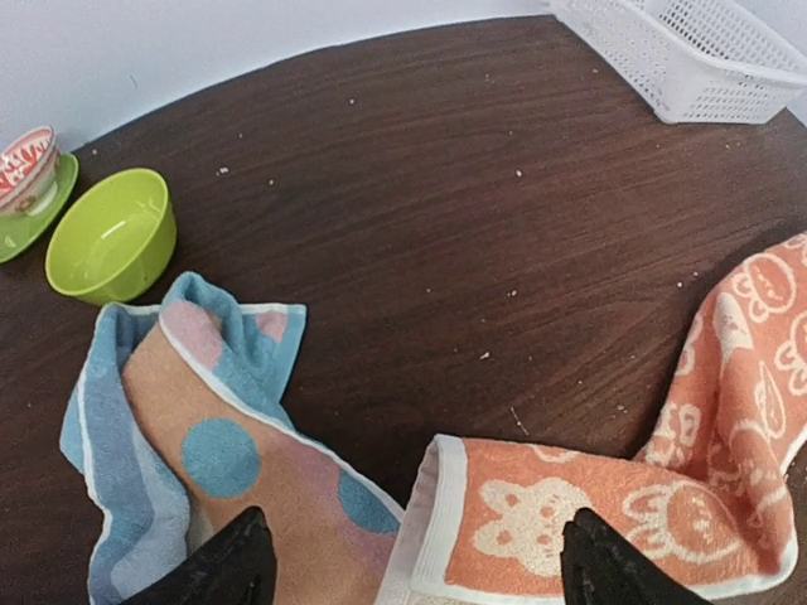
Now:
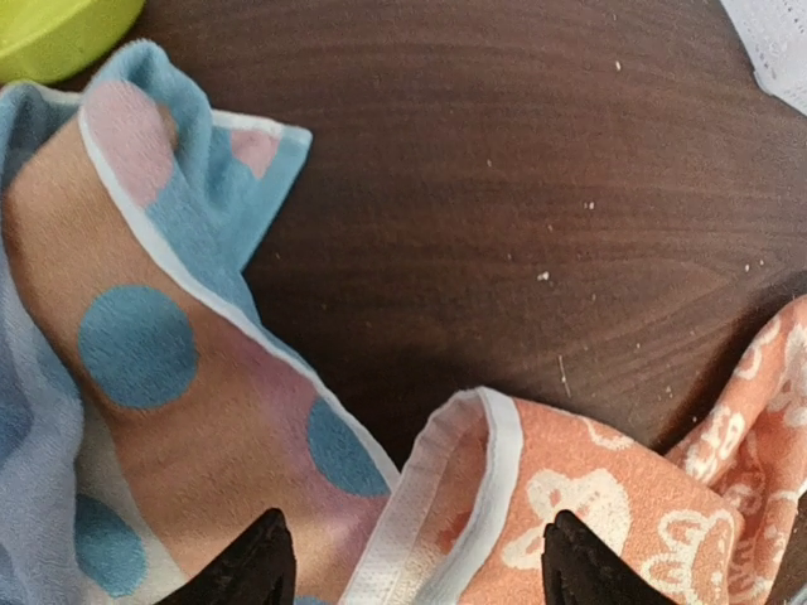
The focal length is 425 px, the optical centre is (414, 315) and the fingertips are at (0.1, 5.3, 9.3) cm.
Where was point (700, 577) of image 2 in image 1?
[681, 532]
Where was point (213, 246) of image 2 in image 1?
[257, 387]
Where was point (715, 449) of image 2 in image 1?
[673, 439]
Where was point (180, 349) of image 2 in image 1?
[248, 453]
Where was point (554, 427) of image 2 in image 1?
[496, 450]
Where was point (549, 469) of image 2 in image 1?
[499, 480]
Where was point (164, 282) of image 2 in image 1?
[232, 413]
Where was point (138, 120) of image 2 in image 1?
[196, 321]
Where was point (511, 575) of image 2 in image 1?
[490, 561]
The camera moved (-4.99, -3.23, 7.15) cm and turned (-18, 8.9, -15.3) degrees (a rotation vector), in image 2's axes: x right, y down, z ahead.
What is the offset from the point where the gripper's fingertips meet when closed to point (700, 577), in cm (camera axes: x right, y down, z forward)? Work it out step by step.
In image 1: (681, 532)
Lens distortion: too large to triangulate
Estimated depth ≈ 13.4 cm
Right of the camera ≈ 12.7 cm
Down from the camera ≈ 11.7 cm
Offset = (right, down, depth) − fingertips = (12.7, 11.7, 13.4) − (0.1, 5.3, 9.3) = (12.6, 6.4, 4.1) cm
Between the fingers? no
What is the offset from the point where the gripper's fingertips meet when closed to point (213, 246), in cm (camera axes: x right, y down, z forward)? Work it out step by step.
In image 1: (257, 387)
Lens distortion: too large to triangulate
Estimated depth ≈ 12.4 cm
Right of the camera ≈ -6.4 cm
Down from the camera ≈ -2.2 cm
Offset = (right, down, depth) − fingertips = (-6.4, -2.2, 12.4) − (0.1, 5.3, 9.3) = (-6.5, -7.5, 3.1) cm
Between the fingers? no
